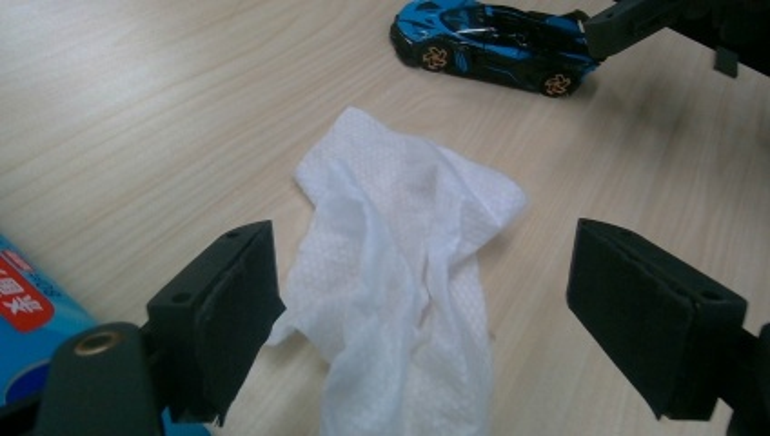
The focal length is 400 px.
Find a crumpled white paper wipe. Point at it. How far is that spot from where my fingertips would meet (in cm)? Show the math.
Where the fingertips would meet: pixel (419, 244), depth ≈ 11.4 cm
Crumpled white paper wipe: pixel (409, 264), depth ≈ 18.9 cm
Ahead = object depth - fingertip depth = 18.9 - 11.4 = 7.5 cm
Right of the fingertips ≈ 0.2 cm
Down from the fingertips ≈ 1.5 cm
Total distance = √(ahead² + right² + down²) = √(7.5² + 0.2² + 1.5²) = 7.7 cm
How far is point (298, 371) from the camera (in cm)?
15.6
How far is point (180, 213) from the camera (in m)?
0.18
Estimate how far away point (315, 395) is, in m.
0.15
